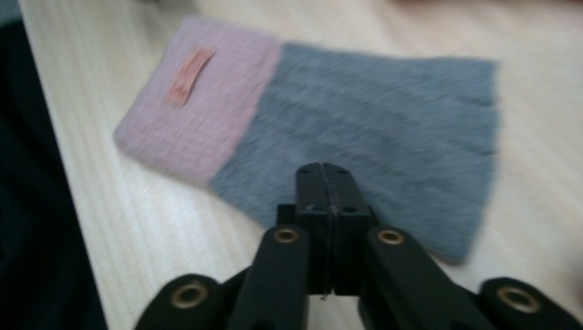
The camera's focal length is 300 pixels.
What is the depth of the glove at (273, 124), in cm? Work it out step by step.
True size ≈ 15.7 cm
Edge pixels: (136, 99), (493, 166)
Apparent size = √((493 - 136)² + (166 - 99)²) = 363 px
Distance from the camera = focal length × true size / apparent size = 300 × 15.7 / 363 = 13.0 cm
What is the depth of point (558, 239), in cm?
11.8
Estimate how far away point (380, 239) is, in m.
0.069
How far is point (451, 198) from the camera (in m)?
0.119
